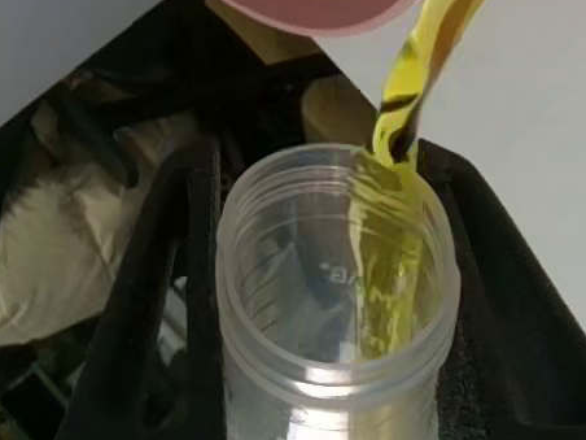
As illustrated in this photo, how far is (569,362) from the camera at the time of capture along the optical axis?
0.284ft

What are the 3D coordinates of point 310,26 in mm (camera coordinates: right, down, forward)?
(5, -54, 235)

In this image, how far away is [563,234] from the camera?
1.178 feet

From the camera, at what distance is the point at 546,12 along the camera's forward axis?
0.282 meters

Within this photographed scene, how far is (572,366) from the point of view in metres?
0.086

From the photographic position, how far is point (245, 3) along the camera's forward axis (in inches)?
9.89

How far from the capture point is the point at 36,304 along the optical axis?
3.498ft

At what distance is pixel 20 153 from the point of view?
40.11 inches

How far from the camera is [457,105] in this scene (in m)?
0.352

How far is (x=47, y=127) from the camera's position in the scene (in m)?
1.038
